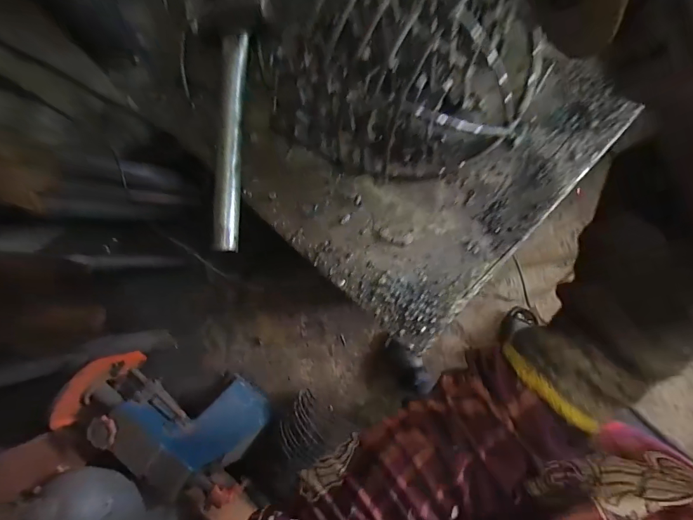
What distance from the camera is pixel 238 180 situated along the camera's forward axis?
14.08 inches

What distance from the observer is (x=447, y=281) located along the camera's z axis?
33.0 centimetres

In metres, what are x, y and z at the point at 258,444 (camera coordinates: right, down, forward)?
(-0.278, 0.585, 1.206)

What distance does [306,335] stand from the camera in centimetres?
125.7

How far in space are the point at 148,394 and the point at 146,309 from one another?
40.7 centimetres

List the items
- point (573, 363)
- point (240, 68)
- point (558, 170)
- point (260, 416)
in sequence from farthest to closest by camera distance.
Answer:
point (260, 416)
point (240, 68)
point (558, 170)
point (573, 363)

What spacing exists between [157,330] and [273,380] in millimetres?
440

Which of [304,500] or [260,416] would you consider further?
[260,416]

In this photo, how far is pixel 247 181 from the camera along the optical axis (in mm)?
370

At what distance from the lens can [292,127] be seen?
0.350 meters

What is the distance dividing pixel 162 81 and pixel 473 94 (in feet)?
1.030

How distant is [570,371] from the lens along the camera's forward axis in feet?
0.661

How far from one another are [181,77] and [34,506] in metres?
0.830

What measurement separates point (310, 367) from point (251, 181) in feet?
3.239

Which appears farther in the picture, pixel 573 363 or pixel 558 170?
pixel 558 170

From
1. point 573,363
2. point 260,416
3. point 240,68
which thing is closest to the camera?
point 573,363

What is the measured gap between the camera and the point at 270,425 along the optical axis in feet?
4.042

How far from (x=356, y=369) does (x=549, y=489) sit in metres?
1.015

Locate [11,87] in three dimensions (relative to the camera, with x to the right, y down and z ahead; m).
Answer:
(-0.599, -0.308, 0.680)

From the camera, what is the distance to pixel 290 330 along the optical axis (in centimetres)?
126.1

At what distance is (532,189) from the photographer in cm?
33.0

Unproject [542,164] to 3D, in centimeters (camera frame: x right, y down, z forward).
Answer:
(17.2, -8.4, 33.4)
